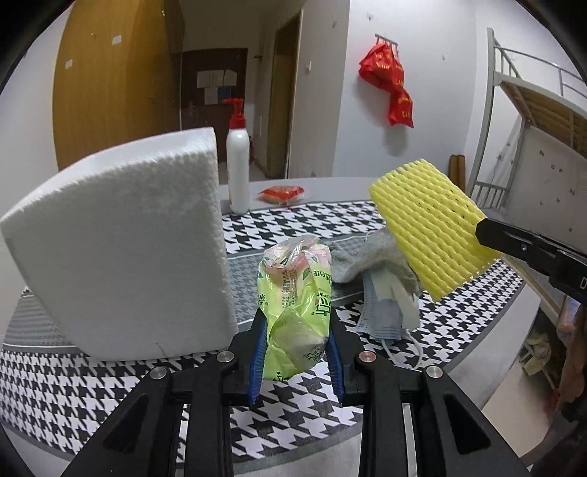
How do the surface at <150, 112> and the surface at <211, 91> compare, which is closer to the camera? The surface at <150, 112> is nearer the lens.
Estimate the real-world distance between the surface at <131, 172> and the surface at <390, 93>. roughly 1.684m
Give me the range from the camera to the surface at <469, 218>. Close to 0.132m.
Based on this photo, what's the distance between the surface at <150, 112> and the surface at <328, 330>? It's about 2.052m.
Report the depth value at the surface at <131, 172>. Its depth is about 0.082m.
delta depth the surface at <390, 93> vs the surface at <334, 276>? Around 0.874m deeper.
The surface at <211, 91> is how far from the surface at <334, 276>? About 3.823m, straight-line.
